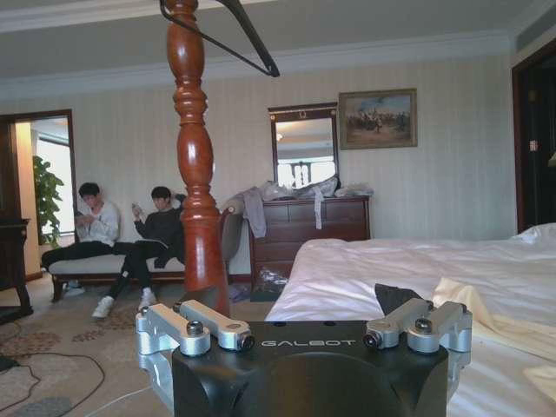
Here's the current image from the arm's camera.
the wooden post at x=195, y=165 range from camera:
0.74 m.
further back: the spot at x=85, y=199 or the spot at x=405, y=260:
The spot at x=85, y=199.
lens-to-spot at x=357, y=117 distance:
3.67 m.
